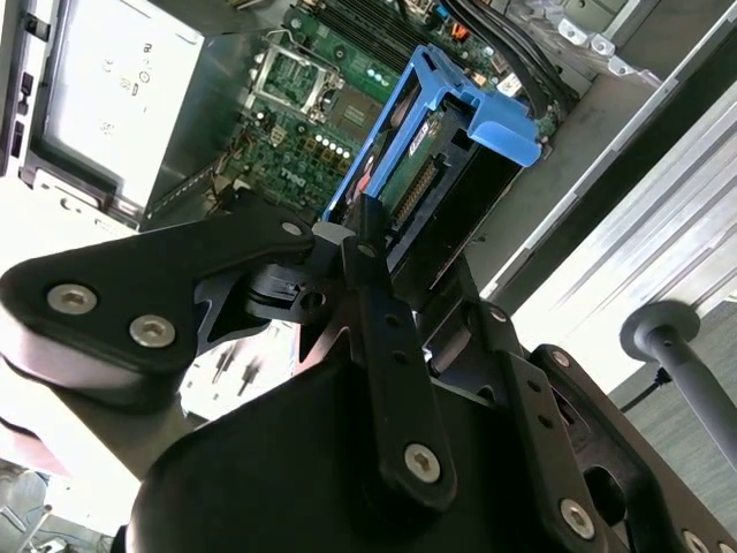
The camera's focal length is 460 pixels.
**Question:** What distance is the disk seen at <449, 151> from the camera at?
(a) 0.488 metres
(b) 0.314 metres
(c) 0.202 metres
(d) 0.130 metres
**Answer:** (d) 0.130 metres

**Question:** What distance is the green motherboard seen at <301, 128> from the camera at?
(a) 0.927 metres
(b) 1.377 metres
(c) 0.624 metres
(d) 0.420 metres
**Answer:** (d) 0.420 metres

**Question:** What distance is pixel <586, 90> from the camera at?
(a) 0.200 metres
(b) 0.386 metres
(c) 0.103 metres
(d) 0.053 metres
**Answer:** (b) 0.386 metres

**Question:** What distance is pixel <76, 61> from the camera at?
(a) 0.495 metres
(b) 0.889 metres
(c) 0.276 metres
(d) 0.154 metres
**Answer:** (c) 0.276 metres

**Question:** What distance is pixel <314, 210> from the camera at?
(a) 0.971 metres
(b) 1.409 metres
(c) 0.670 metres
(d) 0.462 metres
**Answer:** (d) 0.462 metres

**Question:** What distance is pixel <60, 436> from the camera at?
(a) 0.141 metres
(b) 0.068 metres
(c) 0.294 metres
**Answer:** (b) 0.068 metres

